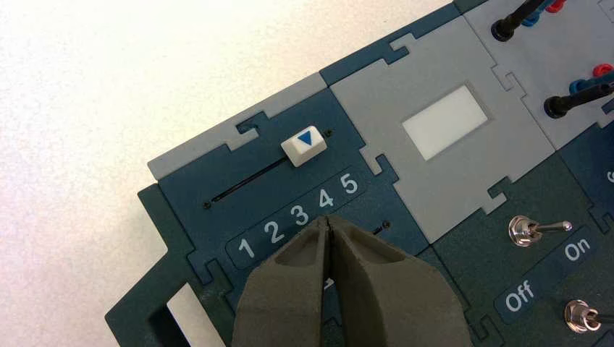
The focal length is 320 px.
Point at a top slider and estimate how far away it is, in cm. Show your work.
Location: (304, 144)
Endpoints: (287, 156), (321, 135)
Span in pixels = √((321 - 287)² + (156 - 135)²) = 40 px
Actual span ≈ 1.9 cm
Distance from the camera = focal length · actual span / span in pixels = 320 · 1.9 / 40 = 15.2 cm
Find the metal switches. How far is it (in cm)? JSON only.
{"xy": [531, 230], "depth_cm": 16.4}
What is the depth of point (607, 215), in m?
0.18
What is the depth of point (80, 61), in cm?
23.7
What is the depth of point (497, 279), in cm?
16.4
